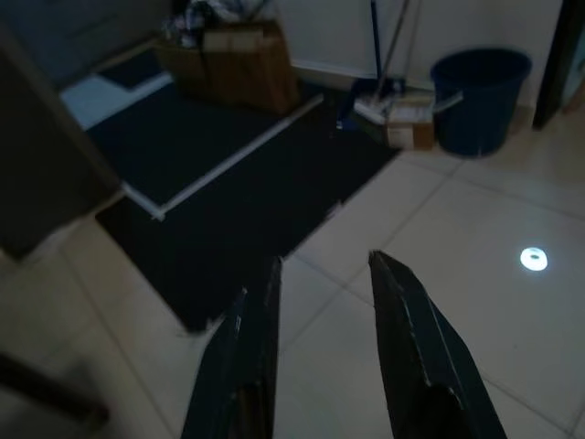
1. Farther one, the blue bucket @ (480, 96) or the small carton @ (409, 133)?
That would be the small carton.
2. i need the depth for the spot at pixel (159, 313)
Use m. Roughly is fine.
I'd say 1.02 m.
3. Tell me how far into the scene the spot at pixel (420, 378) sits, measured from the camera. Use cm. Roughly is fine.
7 cm, roughly.
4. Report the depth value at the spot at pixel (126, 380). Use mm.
About 905 mm.
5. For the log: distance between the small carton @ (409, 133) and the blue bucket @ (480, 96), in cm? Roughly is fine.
Approximately 25 cm.
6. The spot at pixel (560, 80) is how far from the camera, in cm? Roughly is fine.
Approximately 113 cm.
